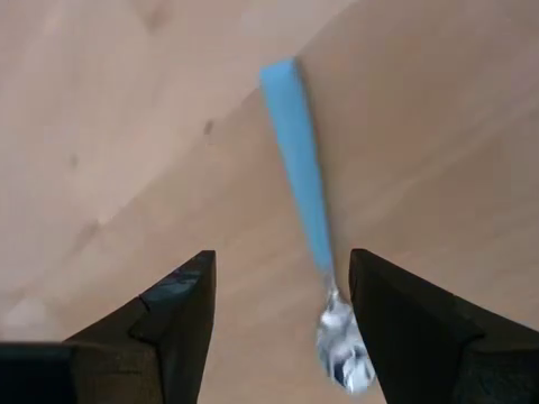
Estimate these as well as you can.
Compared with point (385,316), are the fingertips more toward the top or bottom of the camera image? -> The fingertips are closer to the top edge than point (385,316).
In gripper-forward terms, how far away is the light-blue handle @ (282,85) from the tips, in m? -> 0.053 meters along the approach axis.
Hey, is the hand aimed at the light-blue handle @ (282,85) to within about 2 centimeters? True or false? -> false
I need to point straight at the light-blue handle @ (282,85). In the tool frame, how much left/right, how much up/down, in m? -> Move the gripper 0.005 meters to the right and 0.051 meters up.
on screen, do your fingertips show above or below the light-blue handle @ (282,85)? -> The fingertips appear below the light-blue handle @ (282,85) in the image.
